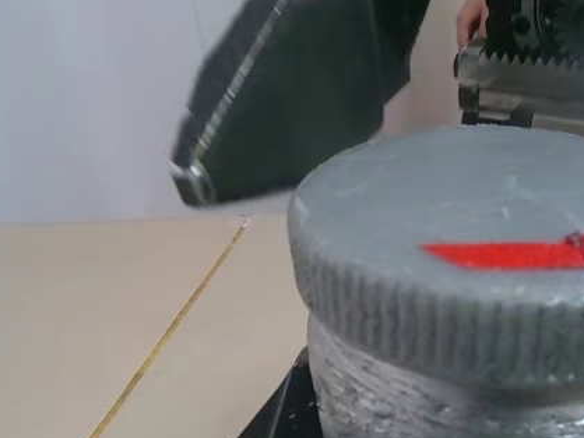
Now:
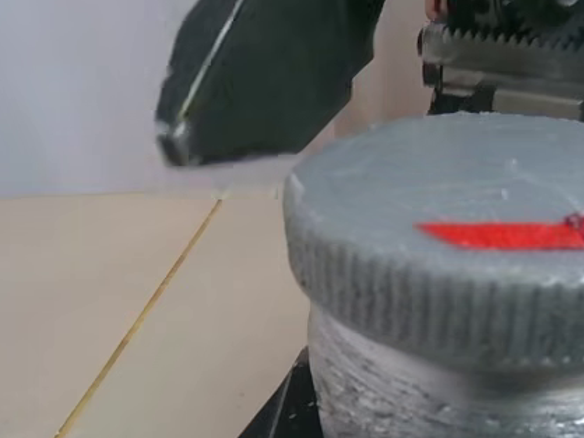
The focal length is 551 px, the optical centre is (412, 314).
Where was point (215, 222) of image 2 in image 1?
[236, 251]
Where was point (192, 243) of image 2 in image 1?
[212, 272]
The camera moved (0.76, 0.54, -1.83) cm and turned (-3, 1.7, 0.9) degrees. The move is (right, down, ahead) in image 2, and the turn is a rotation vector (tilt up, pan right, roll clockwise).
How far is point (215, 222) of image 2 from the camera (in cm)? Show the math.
Same point in image 1: (236, 251)
Lens distortion: small
Corrected for the turn = (236, 251) rotated by (3, -1.7, -0.9) degrees = (215, 224)
Shift in y = 224 - 222 = 2 px, too small to triangulate
Depth by eye ≈ 53.8 cm
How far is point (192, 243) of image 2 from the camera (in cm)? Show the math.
Same point in image 1: (212, 272)
Lens distortion: small
Corrected for the turn = (212, 272) rotated by (3, -1.7, -0.9) degrees = (191, 246)
Shift in y = 246 - 243 = 3 px, too small to triangulate
Depth by eye ≈ 50.6 cm
